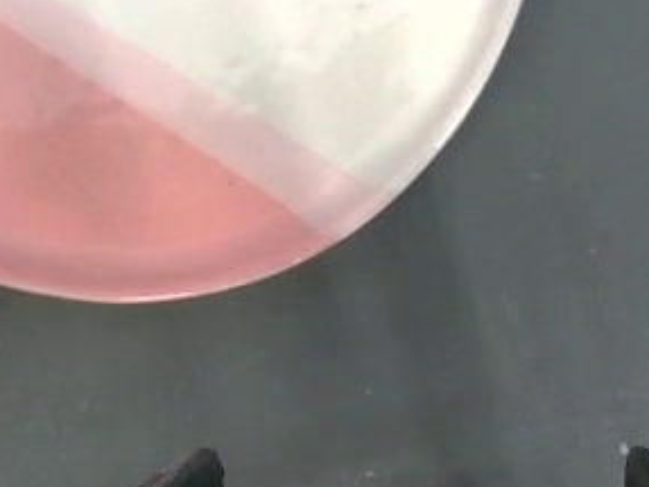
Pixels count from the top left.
What distance separates the point at (1, 334) from the camera (inches)? A rough figure will do. Tell me briefly.
About 10 in.
What depth does the camera see the point at (292, 132) at (inches)? A rough figure will do. Tell me briefly.
9 in from the camera.
Less than 23 in between the lens and the point at (41, 395)?
Yes
